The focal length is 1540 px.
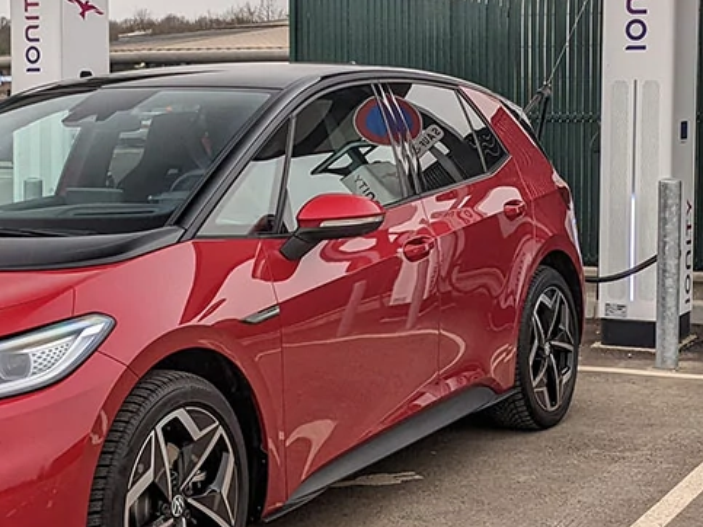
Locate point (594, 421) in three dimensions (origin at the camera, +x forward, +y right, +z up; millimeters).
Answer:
(7108, 1115, -724)

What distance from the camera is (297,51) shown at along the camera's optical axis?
11.7 meters

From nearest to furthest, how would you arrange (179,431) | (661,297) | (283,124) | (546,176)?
(179,431)
(283,124)
(546,176)
(661,297)

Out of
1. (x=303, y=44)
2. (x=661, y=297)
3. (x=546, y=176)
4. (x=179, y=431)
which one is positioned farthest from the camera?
(x=303, y=44)

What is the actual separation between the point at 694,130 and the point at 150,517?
6390mm

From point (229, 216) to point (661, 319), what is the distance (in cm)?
425

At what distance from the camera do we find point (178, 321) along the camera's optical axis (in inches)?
170

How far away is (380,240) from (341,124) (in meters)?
0.50

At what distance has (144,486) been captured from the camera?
4.17m

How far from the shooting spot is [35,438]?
3.88 metres

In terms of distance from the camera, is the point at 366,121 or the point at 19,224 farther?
the point at 366,121

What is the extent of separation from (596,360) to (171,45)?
117 feet

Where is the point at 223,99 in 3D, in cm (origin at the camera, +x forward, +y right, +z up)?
(539, -45, 57)

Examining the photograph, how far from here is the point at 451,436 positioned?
6.81m

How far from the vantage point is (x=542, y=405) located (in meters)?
6.79

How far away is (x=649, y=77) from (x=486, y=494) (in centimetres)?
399

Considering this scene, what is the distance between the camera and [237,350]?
4.53 metres

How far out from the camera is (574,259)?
7.12 m

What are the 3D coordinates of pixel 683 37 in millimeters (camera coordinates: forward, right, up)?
(9200, 1981, 1352)

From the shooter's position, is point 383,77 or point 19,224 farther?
point 383,77

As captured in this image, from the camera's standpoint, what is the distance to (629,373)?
8374 mm

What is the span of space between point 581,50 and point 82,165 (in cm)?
625

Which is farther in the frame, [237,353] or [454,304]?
[454,304]
